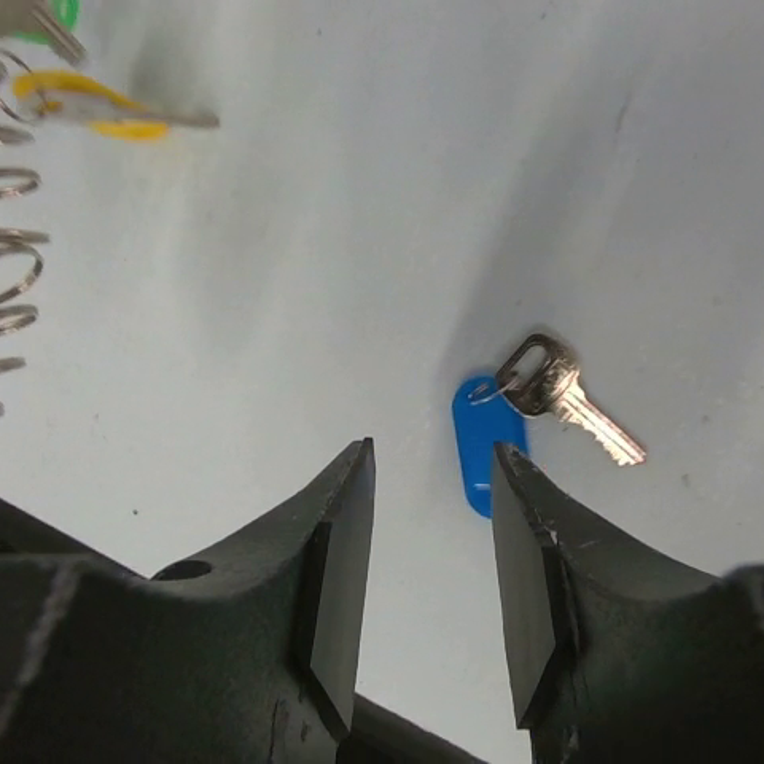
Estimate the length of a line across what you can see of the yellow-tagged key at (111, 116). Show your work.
True span ~ 1.4 cm
Edge pixels: (106, 134), (119, 93)
Apparent span = sqrt((119 - 106)**2 + (134 - 93)**2) = 43 px
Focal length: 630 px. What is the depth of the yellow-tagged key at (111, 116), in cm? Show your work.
Depth = focal length * true span / apparent span = 630 * 1.4 / 43 = 20.5 cm
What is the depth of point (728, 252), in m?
0.179
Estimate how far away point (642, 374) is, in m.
0.192
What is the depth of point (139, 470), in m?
0.241
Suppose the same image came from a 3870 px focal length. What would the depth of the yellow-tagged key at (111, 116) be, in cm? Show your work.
Depth = focal length * true span / apparent span = 3870 * 1.4 / 43 = 126.0 cm
